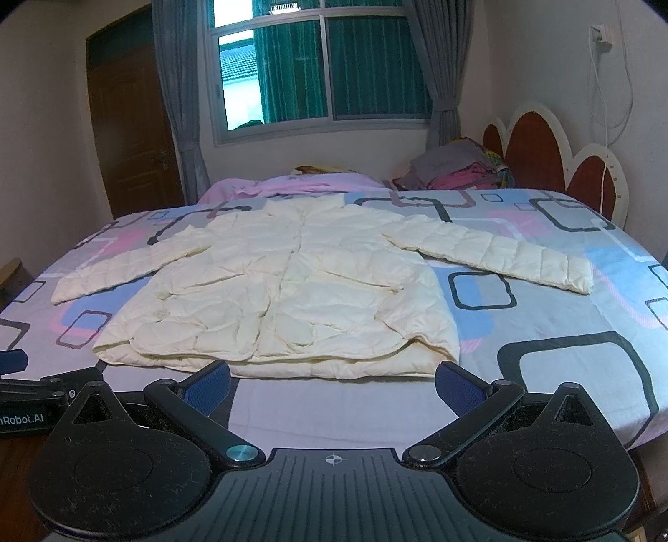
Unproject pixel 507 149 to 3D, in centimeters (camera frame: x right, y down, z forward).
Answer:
(105.5, -85.1, 156.6)

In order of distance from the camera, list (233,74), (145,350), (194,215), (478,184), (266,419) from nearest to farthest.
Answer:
(266,419), (145,350), (194,215), (478,184), (233,74)

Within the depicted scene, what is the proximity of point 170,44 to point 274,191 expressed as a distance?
165.7 cm

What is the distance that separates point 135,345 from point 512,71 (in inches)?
88.22

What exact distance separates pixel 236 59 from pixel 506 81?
1888 millimetres

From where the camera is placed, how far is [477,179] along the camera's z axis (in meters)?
1.48

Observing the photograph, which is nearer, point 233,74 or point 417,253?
point 417,253

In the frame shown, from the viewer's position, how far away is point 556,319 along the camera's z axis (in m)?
0.38

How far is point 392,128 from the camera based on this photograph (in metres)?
1.97

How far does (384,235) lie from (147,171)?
89.94 inches

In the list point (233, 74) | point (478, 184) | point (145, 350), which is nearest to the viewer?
point (145, 350)

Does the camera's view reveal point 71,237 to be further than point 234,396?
Yes

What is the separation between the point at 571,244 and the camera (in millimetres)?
566

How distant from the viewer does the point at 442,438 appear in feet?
0.20

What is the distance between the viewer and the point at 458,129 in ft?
6.21

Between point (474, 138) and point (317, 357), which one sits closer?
point (317, 357)

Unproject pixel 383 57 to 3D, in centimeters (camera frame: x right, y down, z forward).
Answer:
(32.9, -161.3, 172.9)

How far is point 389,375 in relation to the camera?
319 millimetres

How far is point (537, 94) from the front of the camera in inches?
46.69

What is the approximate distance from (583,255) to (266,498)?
73.5 centimetres

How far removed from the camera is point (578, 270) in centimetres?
44.2

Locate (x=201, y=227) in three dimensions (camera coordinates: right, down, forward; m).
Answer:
(-0.373, -0.166, 0.795)

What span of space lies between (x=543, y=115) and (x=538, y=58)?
1.287 ft
